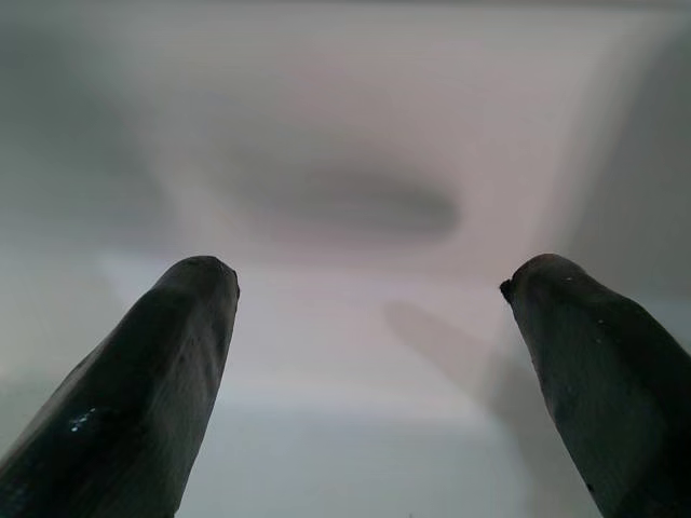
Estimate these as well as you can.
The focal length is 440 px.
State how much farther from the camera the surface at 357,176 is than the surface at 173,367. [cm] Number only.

4.8

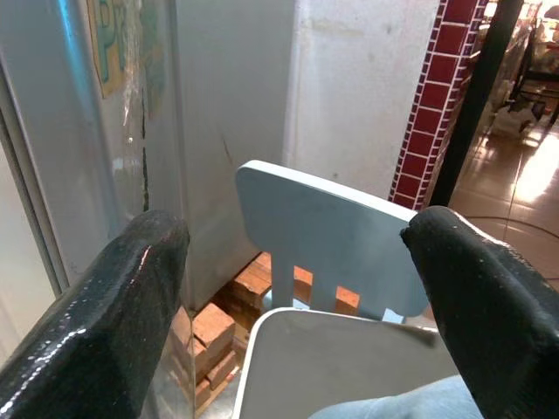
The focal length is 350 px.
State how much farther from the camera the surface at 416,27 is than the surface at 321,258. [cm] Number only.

9.6

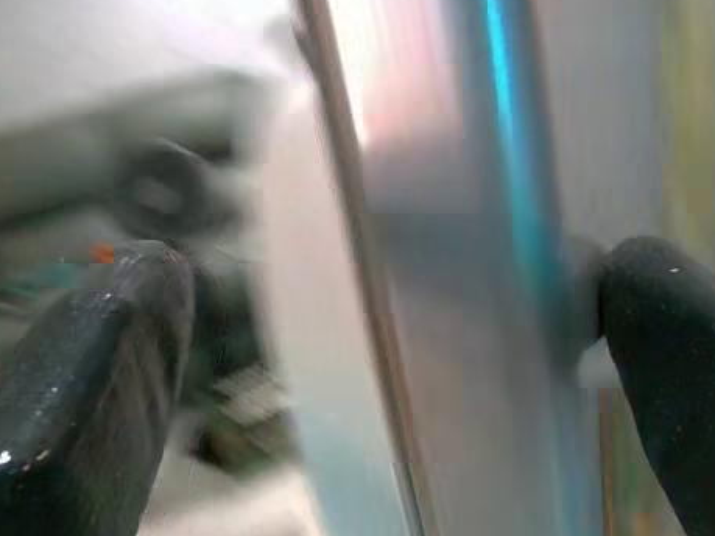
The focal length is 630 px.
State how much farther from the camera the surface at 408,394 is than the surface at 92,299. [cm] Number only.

3.2

